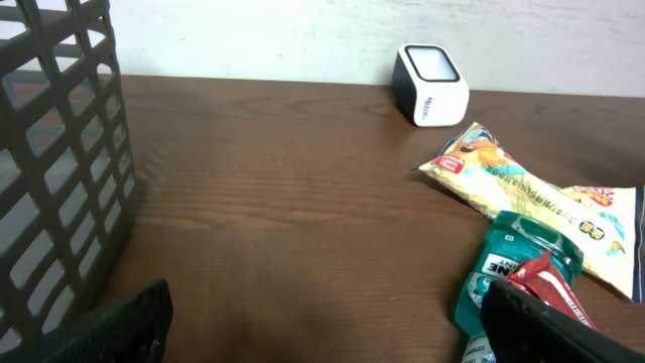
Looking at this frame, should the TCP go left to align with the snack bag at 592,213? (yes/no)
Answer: No
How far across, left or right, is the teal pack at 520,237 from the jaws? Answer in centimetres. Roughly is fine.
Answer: 17 cm right
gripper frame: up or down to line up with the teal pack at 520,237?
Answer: Down
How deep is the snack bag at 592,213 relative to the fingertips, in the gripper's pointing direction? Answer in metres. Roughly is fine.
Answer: 0.18 m
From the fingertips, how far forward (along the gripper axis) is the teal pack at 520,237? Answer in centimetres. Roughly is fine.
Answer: 16 cm
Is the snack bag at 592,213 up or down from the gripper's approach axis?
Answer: Down
